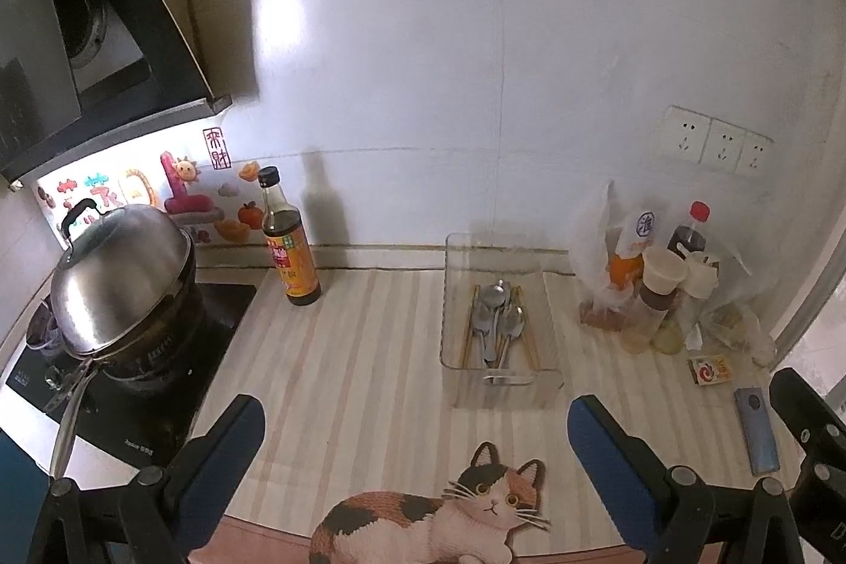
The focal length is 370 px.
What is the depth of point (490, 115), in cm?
47.3
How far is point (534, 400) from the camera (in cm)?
44.5
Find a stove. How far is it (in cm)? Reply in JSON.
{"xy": [141, 431], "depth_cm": 43.0}
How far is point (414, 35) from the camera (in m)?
0.399
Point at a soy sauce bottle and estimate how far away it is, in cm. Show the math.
Position in the image: (282, 227)
Endpoints: (267, 241), (304, 230)
Apparent span = √((304 − 267)² + (241 − 230)²) = 39 px
True span ≈ 5.9 cm
Distance = focal length × true span ÷ apparent span = 370 × 5.9 ÷ 39 = 56.0 cm
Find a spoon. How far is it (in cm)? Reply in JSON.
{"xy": [512, 322], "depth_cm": 56.9}
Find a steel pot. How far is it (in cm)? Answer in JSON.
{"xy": [115, 273], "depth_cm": 39.5}
